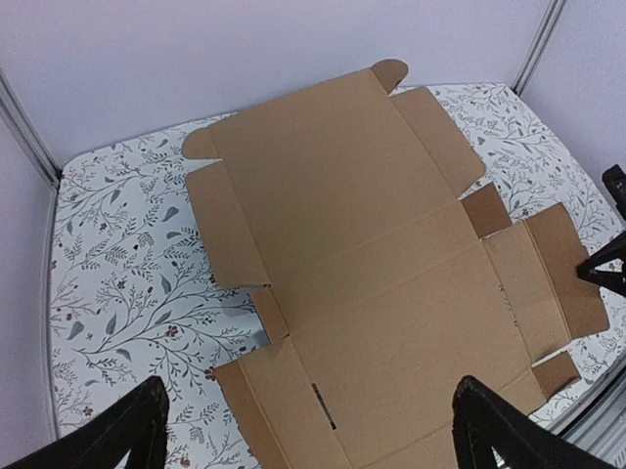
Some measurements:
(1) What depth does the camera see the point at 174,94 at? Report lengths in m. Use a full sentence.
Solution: The point at 174,94 appears at a camera distance of 0.534 meters.
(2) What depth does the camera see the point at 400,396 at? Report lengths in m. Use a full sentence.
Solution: The point at 400,396 appears at a camera distance of 0.333 meters.
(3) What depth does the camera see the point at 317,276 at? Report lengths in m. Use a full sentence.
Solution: The point at 317,276 appears at a camera distance of 0.374 meters.
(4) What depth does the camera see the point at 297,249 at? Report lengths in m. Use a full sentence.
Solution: The point at 297,249 appears at a camera distance of 0.383 meters.
